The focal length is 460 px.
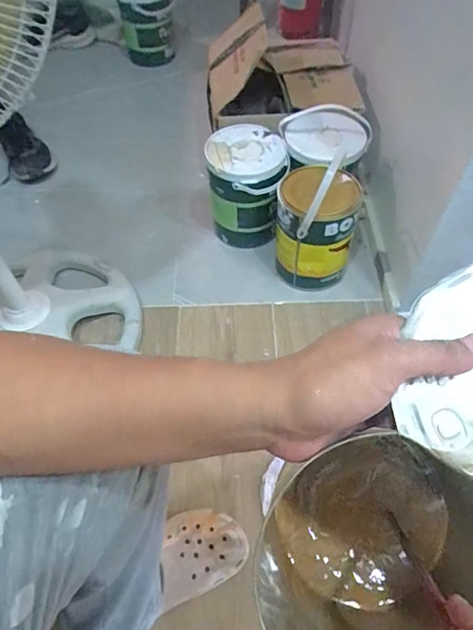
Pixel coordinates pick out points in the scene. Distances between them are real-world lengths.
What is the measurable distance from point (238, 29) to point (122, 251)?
2.122 feet

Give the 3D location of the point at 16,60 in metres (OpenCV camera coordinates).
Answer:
(-0.238, -0.276, 0.494)

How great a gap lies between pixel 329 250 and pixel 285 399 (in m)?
0.722

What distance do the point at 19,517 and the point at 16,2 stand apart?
0.468 meters

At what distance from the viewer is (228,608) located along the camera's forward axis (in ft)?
2.226

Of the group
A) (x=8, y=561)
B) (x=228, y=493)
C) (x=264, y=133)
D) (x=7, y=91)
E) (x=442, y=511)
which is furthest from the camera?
(x=264, y=133)

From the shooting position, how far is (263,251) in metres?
1.081

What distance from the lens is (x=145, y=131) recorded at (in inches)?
55.44

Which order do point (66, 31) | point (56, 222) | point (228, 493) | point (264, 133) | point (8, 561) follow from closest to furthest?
point (8, 561)
point (228, 493)
point (264, 133)
point (56, 222)
point (66, 31)

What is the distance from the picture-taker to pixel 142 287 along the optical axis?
3.381 feet

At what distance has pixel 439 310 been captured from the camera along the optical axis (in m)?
0.266

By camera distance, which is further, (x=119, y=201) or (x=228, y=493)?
(x=119, y=201)

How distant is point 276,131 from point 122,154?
1.900 feet

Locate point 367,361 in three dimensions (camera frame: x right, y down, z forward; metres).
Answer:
(0.068, 0.024, 0.236)

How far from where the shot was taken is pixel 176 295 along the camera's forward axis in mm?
1027

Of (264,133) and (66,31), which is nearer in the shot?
(264,133)

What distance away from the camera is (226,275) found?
105.5 cm

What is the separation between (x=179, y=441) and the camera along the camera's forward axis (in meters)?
0.266

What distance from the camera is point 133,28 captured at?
61.35 inches

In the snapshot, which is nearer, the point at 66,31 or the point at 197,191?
the point at 197,191

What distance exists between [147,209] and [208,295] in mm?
328

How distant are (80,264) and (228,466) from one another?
0.580 metres

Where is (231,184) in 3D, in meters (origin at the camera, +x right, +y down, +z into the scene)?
(-0.010, -0.270, 0.942)
